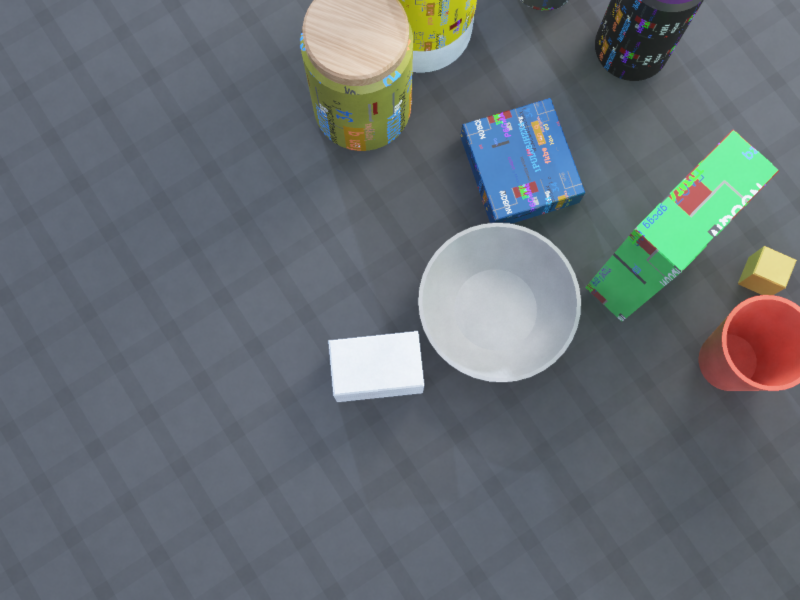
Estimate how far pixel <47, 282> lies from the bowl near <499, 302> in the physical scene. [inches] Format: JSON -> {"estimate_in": 14}
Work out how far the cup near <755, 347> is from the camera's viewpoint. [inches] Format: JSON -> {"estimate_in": 31}
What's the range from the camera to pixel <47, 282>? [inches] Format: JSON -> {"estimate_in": 32}
